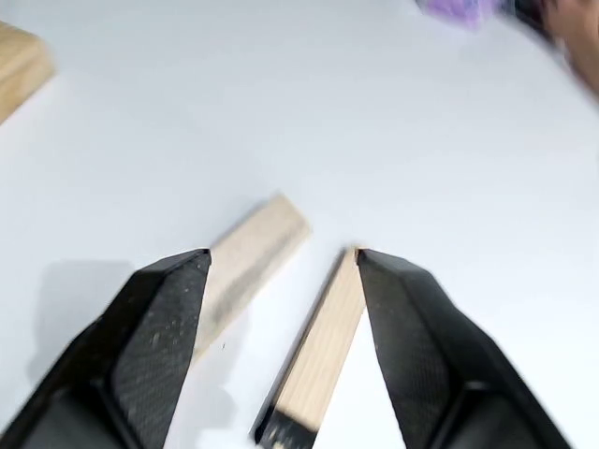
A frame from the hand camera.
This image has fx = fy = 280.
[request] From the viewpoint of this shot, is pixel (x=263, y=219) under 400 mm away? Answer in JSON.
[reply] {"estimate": true}
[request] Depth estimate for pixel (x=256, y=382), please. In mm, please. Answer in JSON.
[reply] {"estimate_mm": 146}
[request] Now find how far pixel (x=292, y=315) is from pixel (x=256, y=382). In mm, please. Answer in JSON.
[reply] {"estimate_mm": 40}
